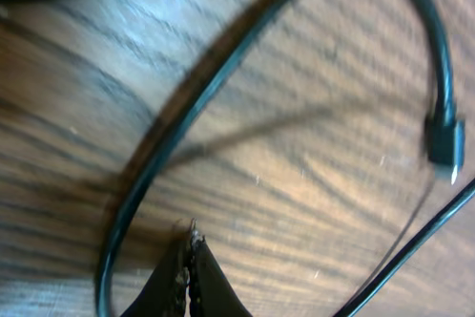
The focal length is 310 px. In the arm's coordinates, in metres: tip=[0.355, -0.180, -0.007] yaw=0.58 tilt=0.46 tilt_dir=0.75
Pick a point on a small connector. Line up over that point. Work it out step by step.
Small connector: at (444, 135)
Where the gripper would land: (185, 250)
Error right in the image: about 0.120 m
Error up in the image: about 0.023 m
Image right, in the arm's axes = (cos(yaw), sin(yaw)) = (cos(0.58), sin(0.58)) = (0.836, 0.548)
Image up, in the arm's axes = (-sin(yaw), cos(yaw)) = (-0.548, 0.836)
Move = error right * image right + error up * image up = 0.120 * (0.836, 0.548) + 0.023 * (-0.548, 0.836) = (0.088, 0.085) m
Target = tip + move = (0.355, -0.180) + (0.088, 0.085) = (0.443, -0.095) m
Distance to move = sqrt(0.088^2 + 0.085^2) = 0.122 m
Already lined up (within 0.02 m)? 0.122 >= 0.02, so no
